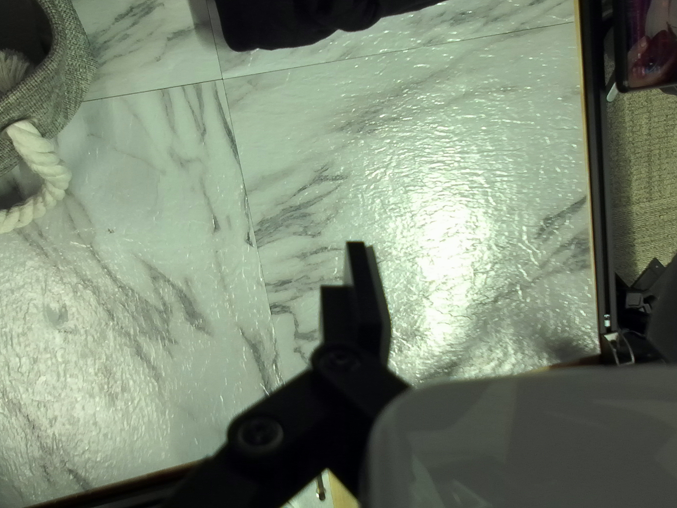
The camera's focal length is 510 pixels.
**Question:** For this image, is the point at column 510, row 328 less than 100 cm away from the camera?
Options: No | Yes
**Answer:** Yes

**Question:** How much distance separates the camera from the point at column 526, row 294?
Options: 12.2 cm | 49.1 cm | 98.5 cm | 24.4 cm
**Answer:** 49.1 cm

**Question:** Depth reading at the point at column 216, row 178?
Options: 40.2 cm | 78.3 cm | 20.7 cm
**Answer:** 40.2 cm

